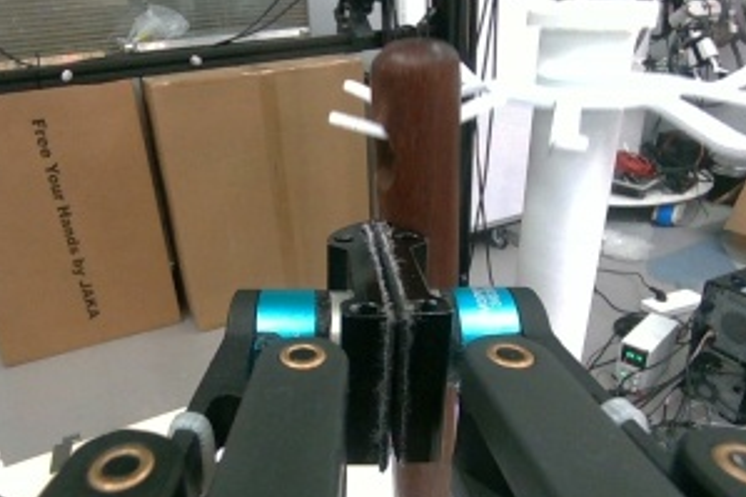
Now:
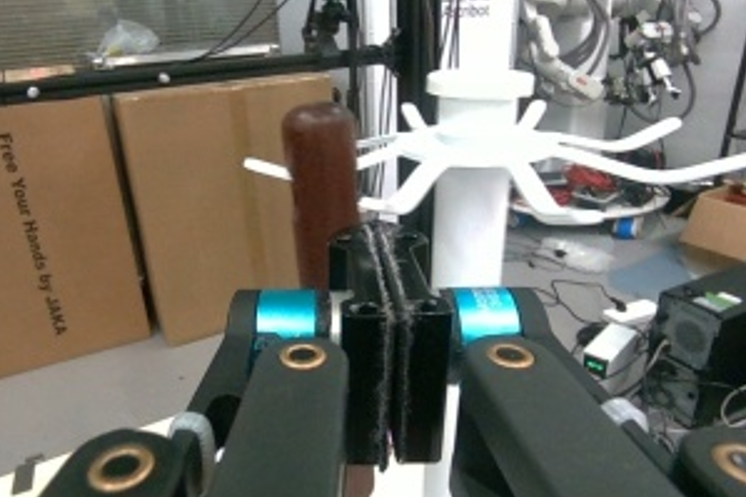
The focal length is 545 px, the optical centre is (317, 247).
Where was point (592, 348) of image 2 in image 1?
[631, 338]
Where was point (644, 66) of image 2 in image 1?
[690, 46]
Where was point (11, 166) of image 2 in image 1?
[45, 151]
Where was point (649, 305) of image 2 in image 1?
[692, 295]
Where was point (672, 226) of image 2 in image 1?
[716, 213]
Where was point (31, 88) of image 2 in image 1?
[64, 72]
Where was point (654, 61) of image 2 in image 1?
[701, 40]
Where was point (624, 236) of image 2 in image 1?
[665, 223]
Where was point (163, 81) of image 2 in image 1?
[195, 63]
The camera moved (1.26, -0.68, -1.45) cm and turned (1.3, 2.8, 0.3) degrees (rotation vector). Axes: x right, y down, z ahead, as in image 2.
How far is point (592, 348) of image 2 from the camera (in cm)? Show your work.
Match in image 1: (631, 338)
Lens distortion: small
Without the rotation = (631, 338) rotated by (-1.3, -2.8, -0.3) degrees = (598, 347)
Parallax in x = 598 - 592 = 6 px, too small to triangulate
Estimated depth ≈ 158.8 cm
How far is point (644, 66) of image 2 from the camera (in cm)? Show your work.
Match in image 1: (690, 46)
Lens distortion: small
Without the rotation = (690, 46) rotated by (-1.3, -2.8, -0.3) degrees = (648, 64)
Parallax in x = 648 - 644 = 4 px, too small to triangulate
Estimated depth ≈ 262.6 cm
